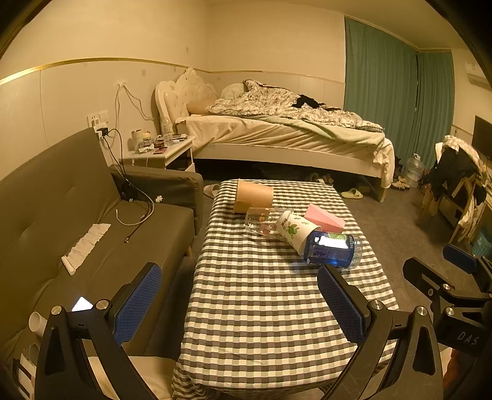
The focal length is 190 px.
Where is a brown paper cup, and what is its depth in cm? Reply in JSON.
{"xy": [250, 195], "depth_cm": 42.8}
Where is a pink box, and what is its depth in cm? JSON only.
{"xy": [330, 222], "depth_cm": 37.9}
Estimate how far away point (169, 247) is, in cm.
67.7
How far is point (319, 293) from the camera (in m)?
0.295
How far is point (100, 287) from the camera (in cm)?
48.1
